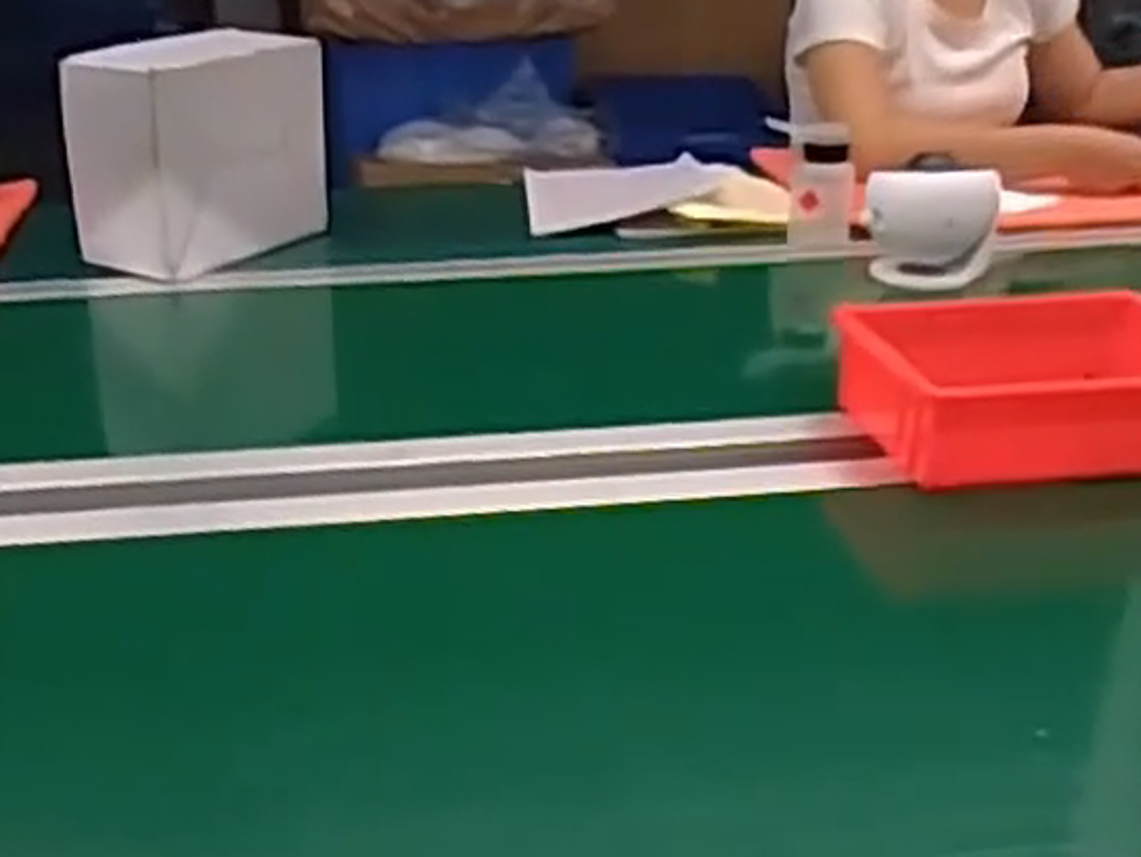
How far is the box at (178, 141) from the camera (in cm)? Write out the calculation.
Edges: (66, 154), (327, 154)
True size ≈ 26.0 cm
Apparent size = 327 − 66 = 261 px
Focal length ≈ 1410 px
Depth = focal length × true size / apparent size = 1410 × 26.0 / 261 = 140.5 cm
